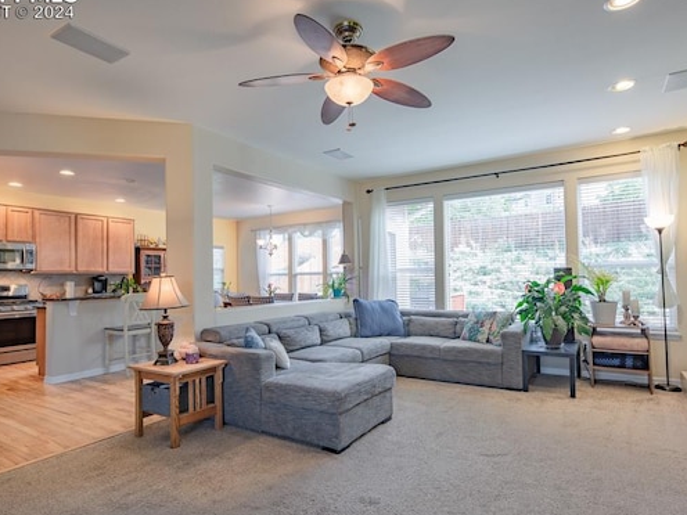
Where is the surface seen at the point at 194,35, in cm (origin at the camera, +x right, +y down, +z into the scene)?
(-89, -134, 262)

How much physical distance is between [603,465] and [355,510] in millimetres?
1682

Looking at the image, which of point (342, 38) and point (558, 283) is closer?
point (342, 38)

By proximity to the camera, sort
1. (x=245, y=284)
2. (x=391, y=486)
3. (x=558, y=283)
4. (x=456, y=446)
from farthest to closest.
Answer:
(x=245, y=284) > (x=558, y=283) > (x=456, y=446) > (x=391, y=486)

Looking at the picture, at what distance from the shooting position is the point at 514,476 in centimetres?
260

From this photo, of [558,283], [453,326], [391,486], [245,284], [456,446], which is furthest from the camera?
[245,284]

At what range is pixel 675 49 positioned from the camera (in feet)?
9.60

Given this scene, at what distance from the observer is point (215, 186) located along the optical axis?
21.4 ft

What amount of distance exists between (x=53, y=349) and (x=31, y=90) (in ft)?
10.8

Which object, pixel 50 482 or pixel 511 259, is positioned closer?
pixel 50 482

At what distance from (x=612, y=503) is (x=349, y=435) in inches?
64.1

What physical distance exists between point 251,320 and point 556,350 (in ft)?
10.7

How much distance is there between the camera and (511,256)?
5585 mm

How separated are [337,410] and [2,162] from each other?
5026 mm

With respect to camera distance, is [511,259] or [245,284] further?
[245,284]

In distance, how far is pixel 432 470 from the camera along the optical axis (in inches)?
107

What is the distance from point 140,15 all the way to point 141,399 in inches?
107

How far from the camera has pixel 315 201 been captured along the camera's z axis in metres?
8.07

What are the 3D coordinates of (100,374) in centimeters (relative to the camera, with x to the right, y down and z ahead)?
(-322, 155, 569)

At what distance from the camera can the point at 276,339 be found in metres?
4.19

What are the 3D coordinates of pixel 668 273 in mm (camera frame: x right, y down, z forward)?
(3498, 173, 4588)

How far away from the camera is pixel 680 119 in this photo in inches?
168

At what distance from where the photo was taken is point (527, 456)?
2897 mm
